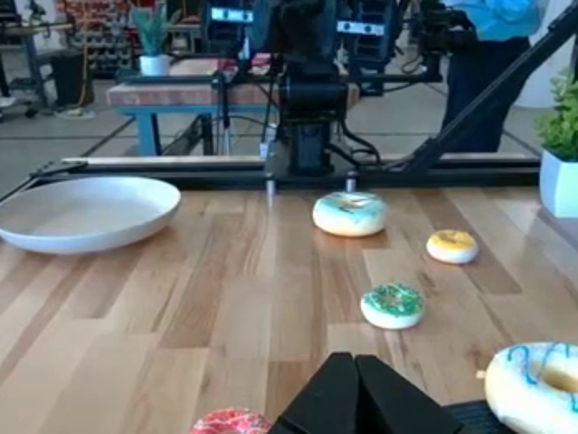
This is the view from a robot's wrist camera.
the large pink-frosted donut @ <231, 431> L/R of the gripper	left
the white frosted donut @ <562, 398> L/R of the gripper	right
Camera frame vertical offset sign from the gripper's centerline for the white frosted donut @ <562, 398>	down
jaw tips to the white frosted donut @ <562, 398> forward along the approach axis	157mm
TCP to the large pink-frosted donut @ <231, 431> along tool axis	154mm
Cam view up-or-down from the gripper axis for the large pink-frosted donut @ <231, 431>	down
